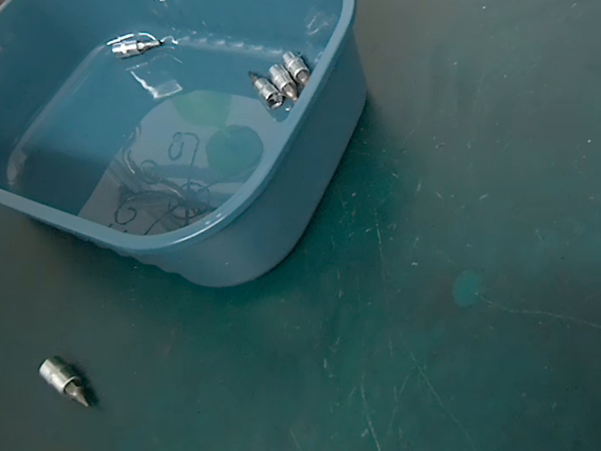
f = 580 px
measured depth of the spot at pixel <14, 391> - 0.303 metres.
lens-to-spot at pixel <461, 273> distance - 0.253 metres.
the spot at pixel <421, 265> depth - 0.261 metres.
farther of the spot at pixel <506, 120> and the spot at pixel <575, 299> - The spot at pixel <506, 120>.
dist the spot at pixel <575, 299> to the spot at pixel <461, 273> - 0.047 metres.
the spot at pixel <464, 253> depth from viewpoint - 0.257 metres.
